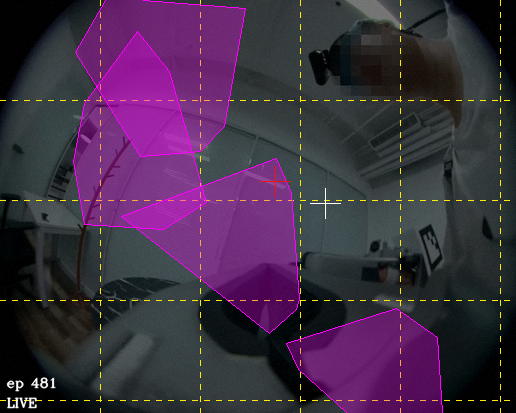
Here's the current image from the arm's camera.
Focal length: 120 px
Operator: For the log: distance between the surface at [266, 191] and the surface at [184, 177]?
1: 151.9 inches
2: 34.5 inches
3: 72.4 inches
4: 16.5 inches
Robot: 2
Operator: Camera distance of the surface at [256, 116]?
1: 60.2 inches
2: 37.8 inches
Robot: 1
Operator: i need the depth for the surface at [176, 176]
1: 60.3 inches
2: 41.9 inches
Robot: 2
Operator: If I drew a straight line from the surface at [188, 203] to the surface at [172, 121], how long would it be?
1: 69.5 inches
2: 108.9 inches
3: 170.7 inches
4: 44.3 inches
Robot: 4
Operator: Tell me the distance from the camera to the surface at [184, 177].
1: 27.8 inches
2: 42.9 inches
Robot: 2
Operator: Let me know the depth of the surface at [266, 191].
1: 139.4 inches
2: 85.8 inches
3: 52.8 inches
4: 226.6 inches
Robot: 3
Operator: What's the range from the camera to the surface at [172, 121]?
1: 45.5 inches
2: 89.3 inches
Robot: 1
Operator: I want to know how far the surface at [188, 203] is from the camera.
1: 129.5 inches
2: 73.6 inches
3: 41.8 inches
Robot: 3
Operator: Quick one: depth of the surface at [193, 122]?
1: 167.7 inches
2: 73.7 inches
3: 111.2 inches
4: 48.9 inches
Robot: 4
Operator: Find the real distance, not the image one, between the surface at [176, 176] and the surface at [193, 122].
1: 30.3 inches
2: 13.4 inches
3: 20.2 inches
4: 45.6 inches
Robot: 1
